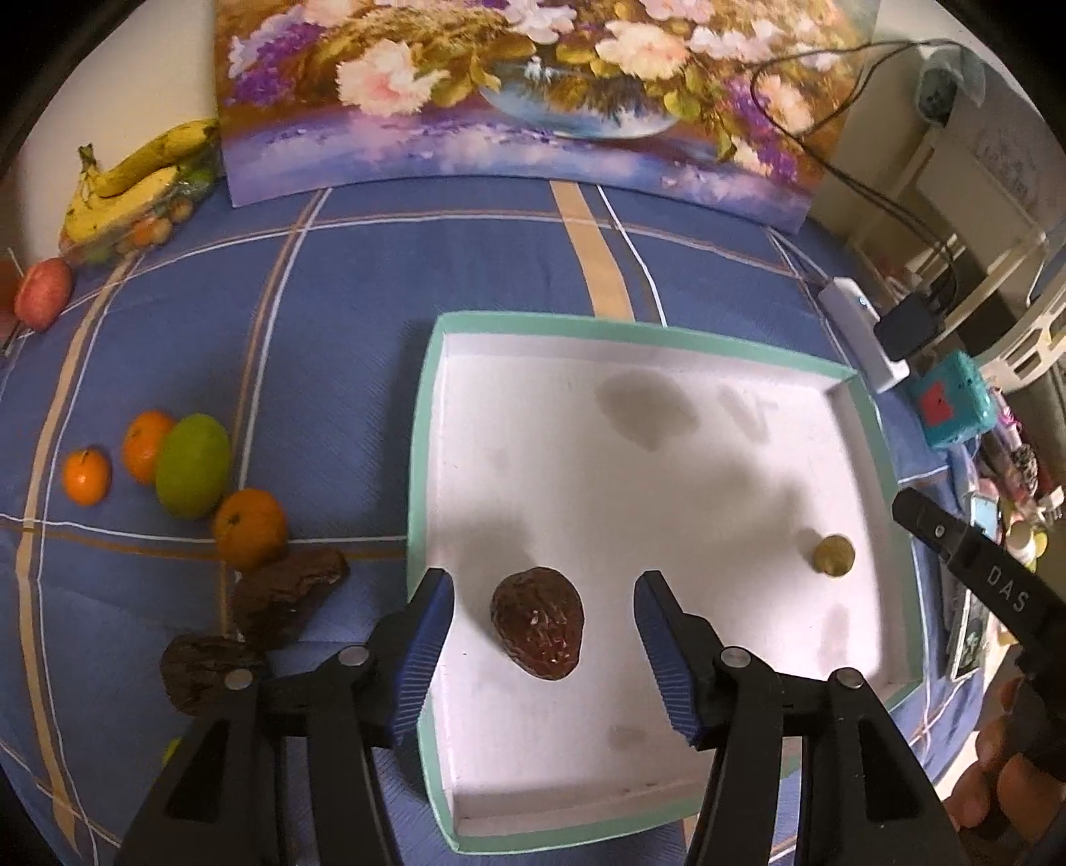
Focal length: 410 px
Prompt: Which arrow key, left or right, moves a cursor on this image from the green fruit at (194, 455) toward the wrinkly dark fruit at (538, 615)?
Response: Right.

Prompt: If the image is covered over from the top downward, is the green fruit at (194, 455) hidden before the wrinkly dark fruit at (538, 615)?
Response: Yes.

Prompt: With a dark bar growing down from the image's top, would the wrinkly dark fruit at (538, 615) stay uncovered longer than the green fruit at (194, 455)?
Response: Yes.

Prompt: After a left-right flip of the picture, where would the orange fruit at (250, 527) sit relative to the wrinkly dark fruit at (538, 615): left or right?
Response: Right.

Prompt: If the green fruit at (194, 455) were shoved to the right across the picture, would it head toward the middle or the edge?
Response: The middle.

